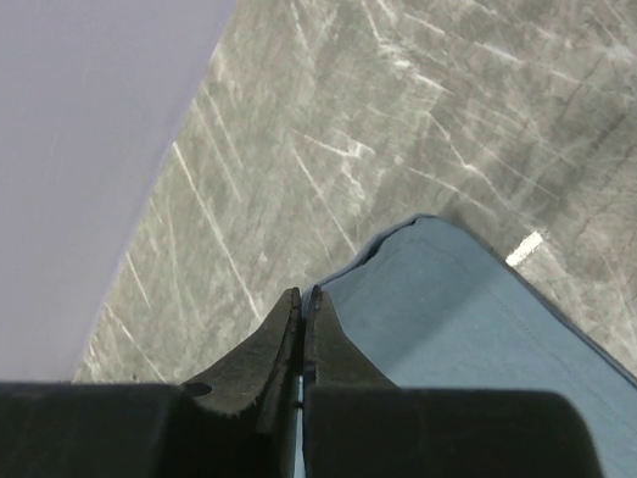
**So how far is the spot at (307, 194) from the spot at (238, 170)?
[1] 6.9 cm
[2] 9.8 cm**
1

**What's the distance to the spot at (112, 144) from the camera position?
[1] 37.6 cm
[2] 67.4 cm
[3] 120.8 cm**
1

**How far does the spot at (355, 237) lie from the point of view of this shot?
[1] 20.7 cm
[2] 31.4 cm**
2

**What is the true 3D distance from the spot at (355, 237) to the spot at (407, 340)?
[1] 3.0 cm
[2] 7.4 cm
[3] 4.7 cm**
2

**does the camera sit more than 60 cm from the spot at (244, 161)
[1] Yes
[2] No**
2

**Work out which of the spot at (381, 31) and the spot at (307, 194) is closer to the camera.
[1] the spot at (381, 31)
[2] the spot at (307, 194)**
1

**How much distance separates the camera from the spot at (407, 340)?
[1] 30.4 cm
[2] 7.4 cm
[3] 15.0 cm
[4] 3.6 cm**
1

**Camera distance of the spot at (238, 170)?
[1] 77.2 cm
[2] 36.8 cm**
2

